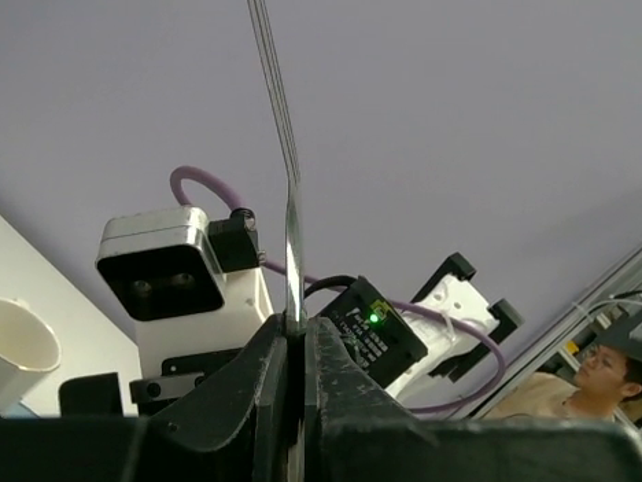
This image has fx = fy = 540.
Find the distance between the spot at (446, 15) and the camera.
782 millimetres

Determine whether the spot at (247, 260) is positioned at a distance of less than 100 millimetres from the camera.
no

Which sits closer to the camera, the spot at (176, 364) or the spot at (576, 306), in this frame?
the spot at (176, 364)

